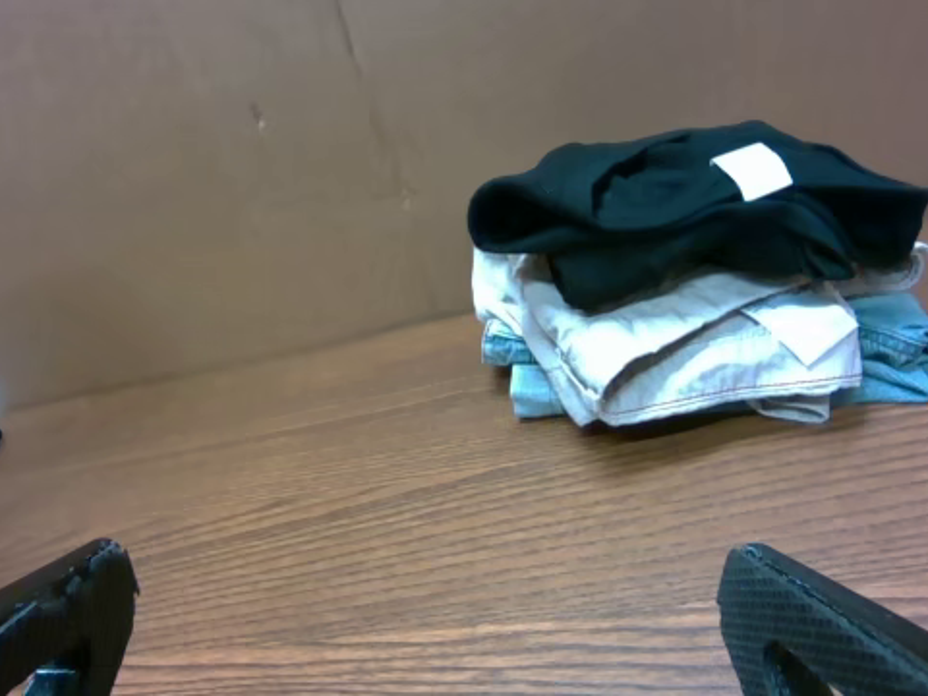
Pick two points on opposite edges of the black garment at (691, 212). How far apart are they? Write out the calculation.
Actual span ≈ 23.6 cm
Opposite edges: (472, 238), (914, 187)
Span in the image = √((914 − 472)² + (238 − 187)²) = 445 px
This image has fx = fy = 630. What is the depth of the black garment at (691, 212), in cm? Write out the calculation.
Distance from the camera = focal length × actual span / span in the image = 630 × 23.6 / 445 = 33.4 cm
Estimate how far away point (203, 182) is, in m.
0.592
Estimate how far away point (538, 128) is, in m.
0.546
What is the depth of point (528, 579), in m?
0.322
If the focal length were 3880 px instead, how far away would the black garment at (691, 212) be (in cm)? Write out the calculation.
Distance from the camera = focal length × actual span / span in the image = 3880 × 23.6 / 445 = 205.8 cm
